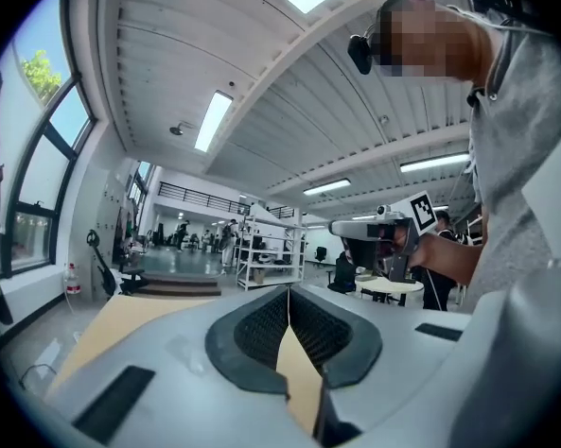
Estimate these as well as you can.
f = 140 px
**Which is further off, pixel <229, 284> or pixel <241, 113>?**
Pixel <229, 284>

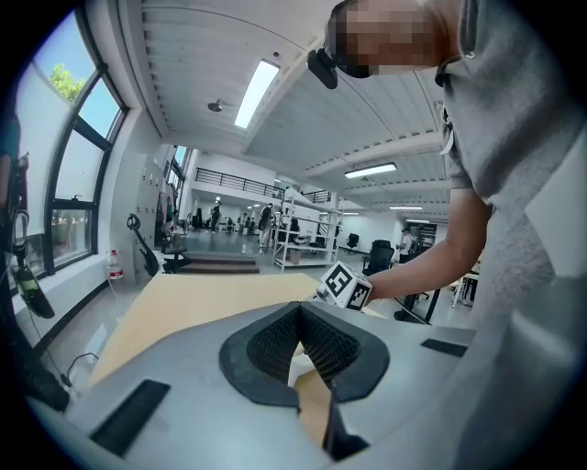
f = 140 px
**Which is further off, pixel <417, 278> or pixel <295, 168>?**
Pixel <295, 168>

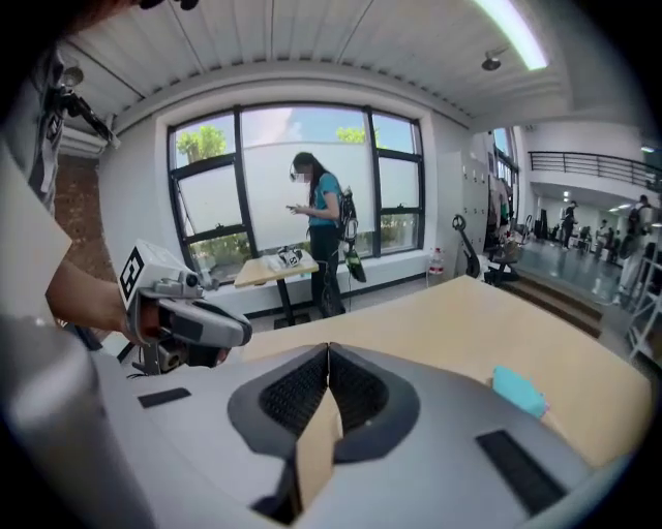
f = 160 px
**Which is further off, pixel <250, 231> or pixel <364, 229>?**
Pixel <364, 229>

